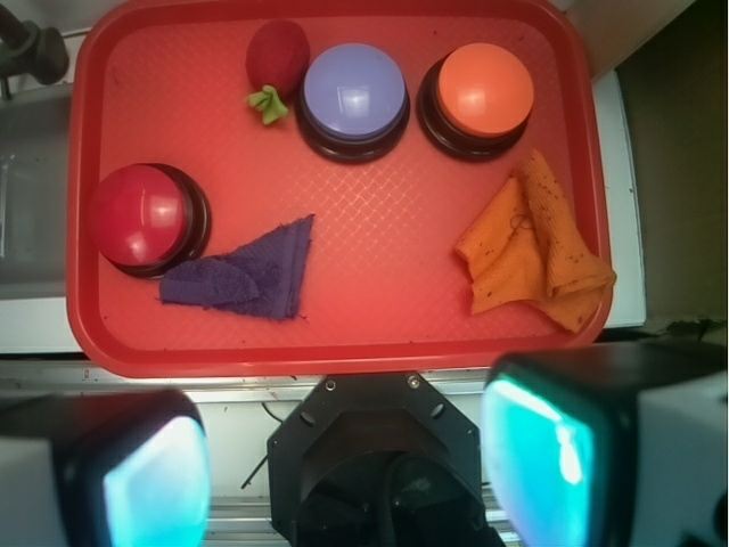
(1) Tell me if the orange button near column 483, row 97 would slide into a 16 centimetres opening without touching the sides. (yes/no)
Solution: Yes.
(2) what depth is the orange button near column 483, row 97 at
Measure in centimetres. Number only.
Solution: 25.9
